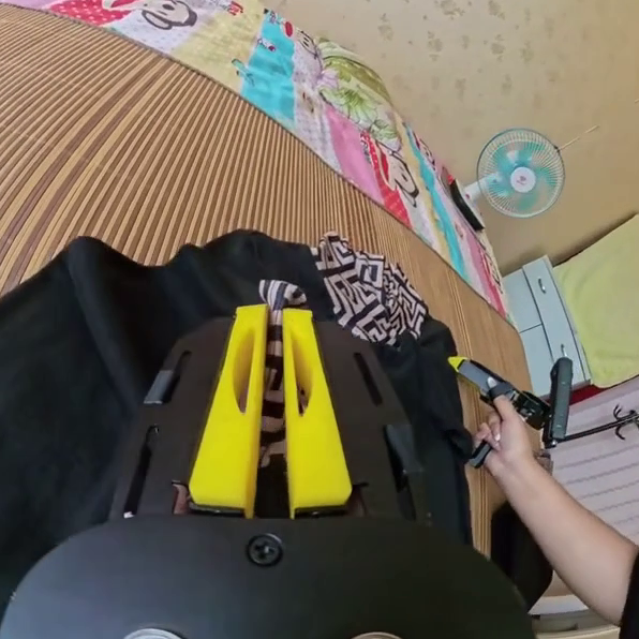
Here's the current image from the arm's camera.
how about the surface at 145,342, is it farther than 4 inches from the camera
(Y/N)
Y
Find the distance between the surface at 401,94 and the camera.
45.4 inches
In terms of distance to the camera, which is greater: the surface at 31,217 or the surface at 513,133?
the surface at 513,133
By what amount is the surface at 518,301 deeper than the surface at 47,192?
78.8 inches
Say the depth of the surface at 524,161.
43.2 inches
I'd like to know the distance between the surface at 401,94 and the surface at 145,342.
59.9 inches
